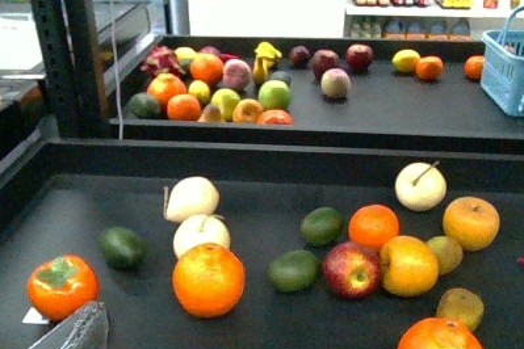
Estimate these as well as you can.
> I'd like to know which is nearer the camera: the apple located at x=349, y=264 or the lemon located at x=406, y=61.
The closer one is the apple.
> How far is the apple located at x=349, y=264 to the lemon located at x=406, y=61? No need to be exact.
Around 1.3 m, point to point.
> Does the apple located at x=349, y=264 stretch wider than 0.06 m? Write 1 for yes and 0 for no.
1
